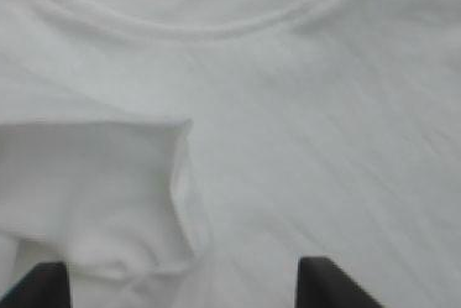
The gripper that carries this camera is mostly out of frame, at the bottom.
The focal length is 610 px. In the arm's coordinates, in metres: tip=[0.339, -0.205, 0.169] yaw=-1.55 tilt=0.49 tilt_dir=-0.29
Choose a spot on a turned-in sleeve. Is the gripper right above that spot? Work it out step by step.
Turned-in sleeve: at (74, 187)
Where the gripper would land: (140, 263)
Error right in the image ~ -0.022 m
Error up in the image ~ 0.026 m
Image right, in the arm's axes = (cos(yaw), sin(yaw)) = (cos(-1.55), sin(-1.55)) = (0.021, -1.000)
Image up, in the arm's axes = (-sin(yaw), cos(yaw)) = (1.000, 0.021)
Move = error right * image right + error up * image up = -0.022 * (0.021, -1.000) + 0.026 * (1.000, 0.021) = (0.026, 0.023) m
Target = tip + move = (0.339, -0.205) + (0.026, 0.023) = (0.365, -0.182) m
Distance to move = sqrt(0.026**2 + 0.023**2) = 0.035 m
Lined up (within 0.02 m)? 0.035 >= 0.02, so no
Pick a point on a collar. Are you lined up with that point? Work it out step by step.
Collar: at (197, 17)
Where the gripper would land: (140, 263)
Error right in the image ~ 0.021 m
Error up in the image ~ 0.086 m
Image right, in the arm's axes = (cos(yaw), sin(yaw)) = (cos(-1.55), sin(-1.55)) = (0.021, -1.000)
Image up, in the arm's axes = (-sin(yaw), cos(yaw)) = (1.000, 0.021)
Move = error right * image right + error up * image up = 0.021 * (0.021, -1.000) + 0.086 * (1.000, 0.021) = (0.086, -0.019) m
Target = tip + move = (0.339, -0.205) + (0.086, -0.019) = (0.425, -0.224) m
Distance to move = sqrt(0.086**2 + (-0.019)**2) = 0.088 m
Lined up (within 0.02 m)? 0.088 >= 0.02, so no
